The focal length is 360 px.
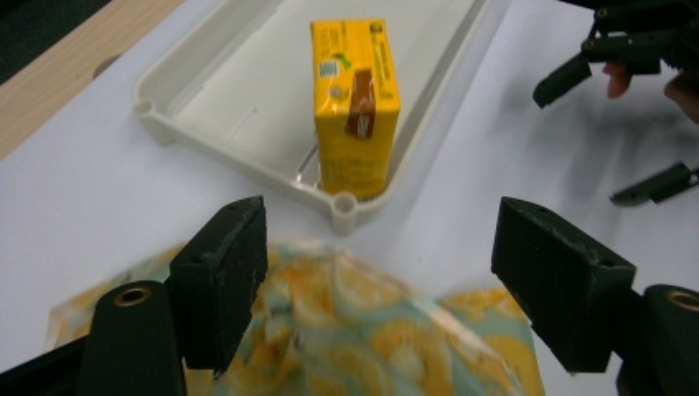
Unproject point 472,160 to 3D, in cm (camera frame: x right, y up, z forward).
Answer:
(9.7, 3.0, 28.3)

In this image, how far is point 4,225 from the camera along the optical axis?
0.252m

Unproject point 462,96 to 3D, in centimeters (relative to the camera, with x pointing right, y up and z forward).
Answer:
(9.8, 8.9, 31.2)

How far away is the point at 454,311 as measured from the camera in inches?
8.23

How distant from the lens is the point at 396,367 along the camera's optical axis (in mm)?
156

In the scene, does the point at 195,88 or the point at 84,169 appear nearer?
the point at 84,169

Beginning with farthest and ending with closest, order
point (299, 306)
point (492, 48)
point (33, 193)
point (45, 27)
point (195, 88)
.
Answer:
point (45, 27), point (492, 48), point (195, 88), point (33, 193), point (299, 306)

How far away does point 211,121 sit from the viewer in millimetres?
300

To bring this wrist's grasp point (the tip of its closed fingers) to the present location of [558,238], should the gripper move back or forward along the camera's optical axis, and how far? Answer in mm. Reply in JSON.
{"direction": "back", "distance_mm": 37}

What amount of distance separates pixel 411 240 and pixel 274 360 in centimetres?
12.4

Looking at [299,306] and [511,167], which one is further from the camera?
[511,167]

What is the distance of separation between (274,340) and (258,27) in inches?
11.86

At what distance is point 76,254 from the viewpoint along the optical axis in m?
0.244

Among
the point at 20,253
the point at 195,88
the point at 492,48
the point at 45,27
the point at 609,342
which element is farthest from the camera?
the point at 45,27

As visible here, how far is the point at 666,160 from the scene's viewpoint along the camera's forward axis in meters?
0.286

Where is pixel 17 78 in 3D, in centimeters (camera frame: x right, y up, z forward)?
(-32.5, 11.7, 34.8)

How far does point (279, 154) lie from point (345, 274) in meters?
0.142

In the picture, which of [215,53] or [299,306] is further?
[215,53]

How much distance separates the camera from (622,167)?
283mm

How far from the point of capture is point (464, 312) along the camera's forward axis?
207 mm

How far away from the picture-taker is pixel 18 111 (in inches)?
12.96

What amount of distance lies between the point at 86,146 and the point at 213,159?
0.110 m

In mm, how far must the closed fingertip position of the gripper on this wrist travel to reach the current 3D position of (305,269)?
71

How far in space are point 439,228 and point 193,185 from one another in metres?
0.185

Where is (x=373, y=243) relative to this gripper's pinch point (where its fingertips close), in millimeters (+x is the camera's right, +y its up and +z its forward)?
(7, -24, 138)

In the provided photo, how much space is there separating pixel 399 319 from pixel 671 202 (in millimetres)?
246

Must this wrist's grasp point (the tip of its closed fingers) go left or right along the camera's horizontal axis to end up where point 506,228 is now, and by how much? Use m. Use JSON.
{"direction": "right", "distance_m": 0.032}
